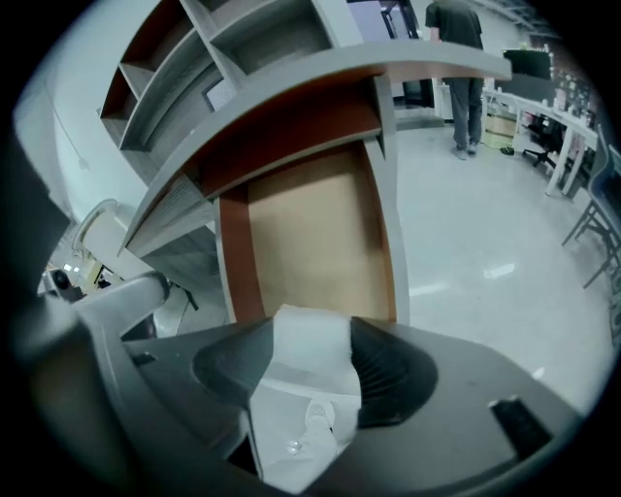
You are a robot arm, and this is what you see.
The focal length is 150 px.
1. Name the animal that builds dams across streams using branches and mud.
beaver
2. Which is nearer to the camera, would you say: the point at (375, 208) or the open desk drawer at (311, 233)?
The point at (375, 208)
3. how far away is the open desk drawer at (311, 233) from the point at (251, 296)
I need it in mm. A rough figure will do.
127 mm
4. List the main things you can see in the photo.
furniture, a person, chairs, tables, shoes
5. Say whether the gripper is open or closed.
It's hard to tell, because its jaws can't be made out clearly.
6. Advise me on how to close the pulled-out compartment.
Push its front evenly and gently
